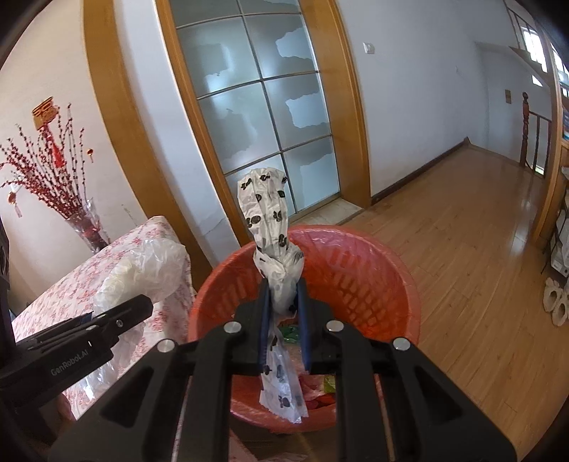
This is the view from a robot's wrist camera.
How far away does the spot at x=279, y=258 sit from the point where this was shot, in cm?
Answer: About 12.5 cm
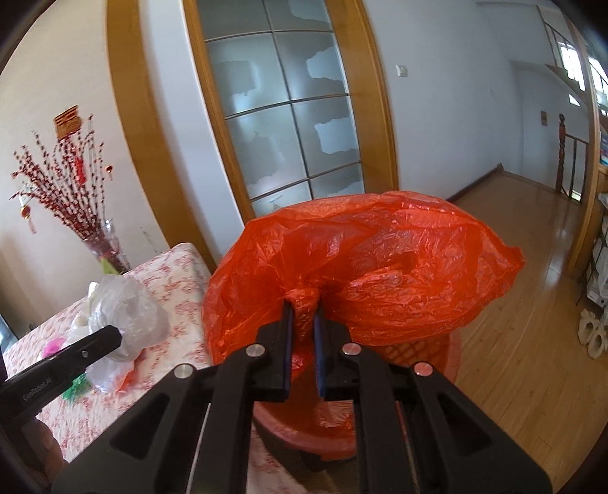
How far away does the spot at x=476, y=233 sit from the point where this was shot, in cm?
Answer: About 11.7 cm
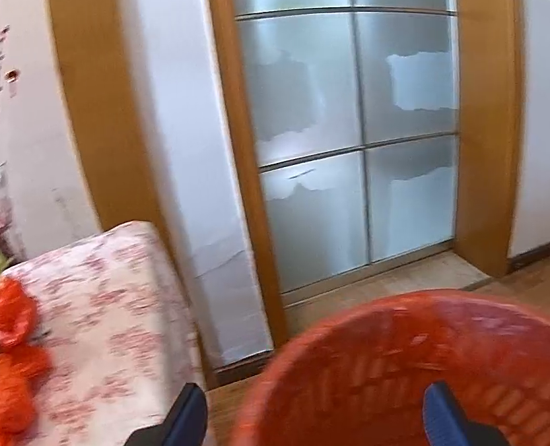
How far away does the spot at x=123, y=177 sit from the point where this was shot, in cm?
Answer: About 92.8 cm
